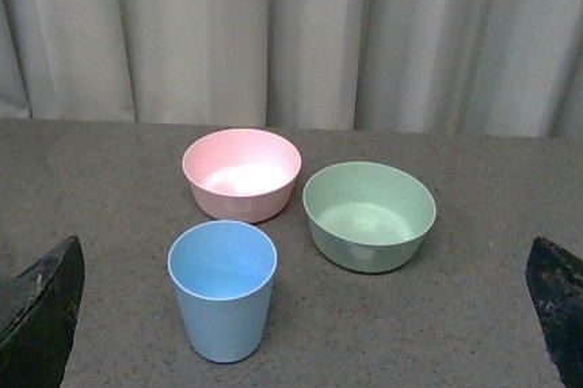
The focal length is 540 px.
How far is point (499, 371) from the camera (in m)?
0.395
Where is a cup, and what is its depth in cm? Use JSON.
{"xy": [220, 259], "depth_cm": 42.6}
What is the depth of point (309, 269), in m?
0.483
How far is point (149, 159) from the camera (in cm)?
63.8
